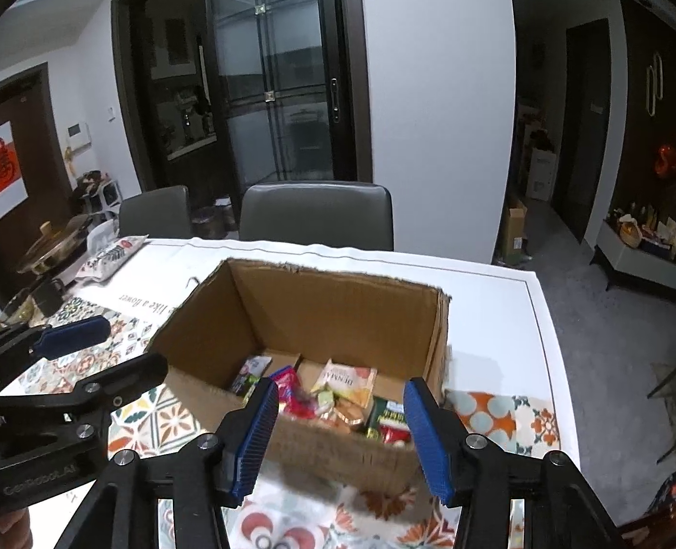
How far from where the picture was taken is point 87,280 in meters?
0.616

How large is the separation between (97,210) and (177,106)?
1.360 metres

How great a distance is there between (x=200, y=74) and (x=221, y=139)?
6.142 feet

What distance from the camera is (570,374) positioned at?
1017 millimetres

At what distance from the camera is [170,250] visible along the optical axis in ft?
2.275

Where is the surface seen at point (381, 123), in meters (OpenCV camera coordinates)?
(0.174, -0.627, 1.112)

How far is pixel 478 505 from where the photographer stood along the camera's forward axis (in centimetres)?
4.6

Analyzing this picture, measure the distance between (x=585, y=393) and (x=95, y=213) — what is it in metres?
3.046

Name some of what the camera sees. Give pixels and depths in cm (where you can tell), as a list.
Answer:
- pot (54, 249)
- packets (346, 391): 30.4 cm

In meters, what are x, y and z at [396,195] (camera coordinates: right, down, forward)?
(0.257, -0.355, 1.283)

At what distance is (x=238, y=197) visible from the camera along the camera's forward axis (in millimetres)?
1642

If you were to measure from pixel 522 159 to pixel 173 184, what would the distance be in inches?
135.67

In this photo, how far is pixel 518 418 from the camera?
271 millimetres

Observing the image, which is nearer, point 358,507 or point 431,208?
point 358,507

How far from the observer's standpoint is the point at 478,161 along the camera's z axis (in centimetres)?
107.4

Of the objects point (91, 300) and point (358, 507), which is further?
point (91, 300)

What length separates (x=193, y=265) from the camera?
2.012 ft

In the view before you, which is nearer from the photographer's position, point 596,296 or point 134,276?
point 134,276
